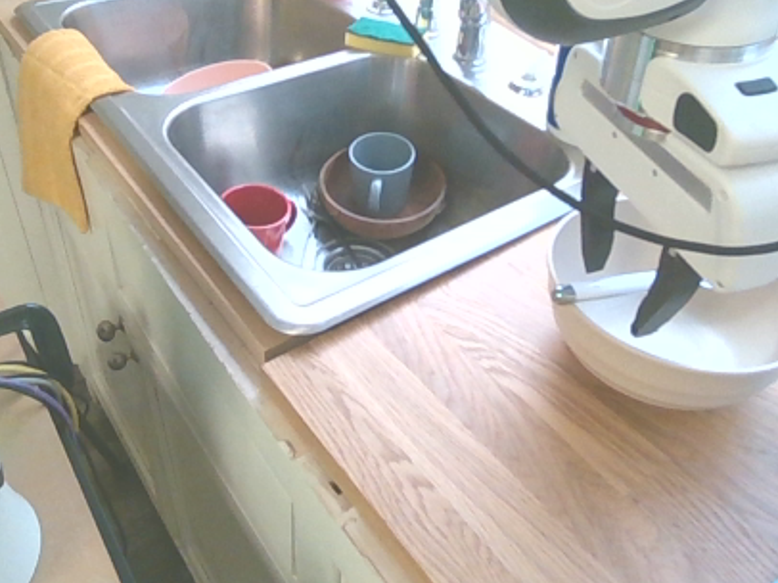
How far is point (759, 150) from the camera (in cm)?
36.6
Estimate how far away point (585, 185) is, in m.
0.55
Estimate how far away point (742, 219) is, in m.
0.38
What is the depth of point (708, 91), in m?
0.38
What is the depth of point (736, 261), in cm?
39.3
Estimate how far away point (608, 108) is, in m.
0.49
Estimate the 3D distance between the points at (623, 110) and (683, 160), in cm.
4.5
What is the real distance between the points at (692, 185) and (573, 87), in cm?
12.9
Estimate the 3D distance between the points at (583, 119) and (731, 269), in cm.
15.7
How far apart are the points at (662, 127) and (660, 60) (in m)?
0.05
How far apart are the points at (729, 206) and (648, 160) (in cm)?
7.7
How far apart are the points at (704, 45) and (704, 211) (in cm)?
9.2
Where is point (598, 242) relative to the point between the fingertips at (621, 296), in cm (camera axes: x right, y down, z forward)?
-1.0, -3.8, 1.8
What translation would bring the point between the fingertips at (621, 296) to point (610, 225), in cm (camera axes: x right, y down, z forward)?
-0.5, -5.1, 1.0
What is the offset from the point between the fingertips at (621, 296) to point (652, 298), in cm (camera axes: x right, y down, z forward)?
-0.3, -0.6, -5.6
